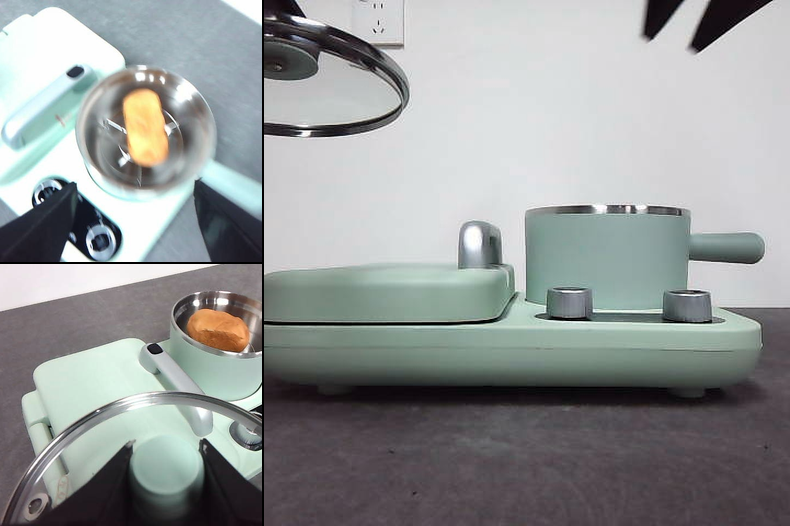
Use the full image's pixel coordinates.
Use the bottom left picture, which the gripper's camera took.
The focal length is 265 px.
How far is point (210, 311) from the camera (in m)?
0.381
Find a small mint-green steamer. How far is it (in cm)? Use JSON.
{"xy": [226, 358], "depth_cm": 32.2}
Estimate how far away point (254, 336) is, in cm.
41.6
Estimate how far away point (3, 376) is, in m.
0.460
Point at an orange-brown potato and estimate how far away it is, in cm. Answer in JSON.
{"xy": [217, 330], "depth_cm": 36.6}
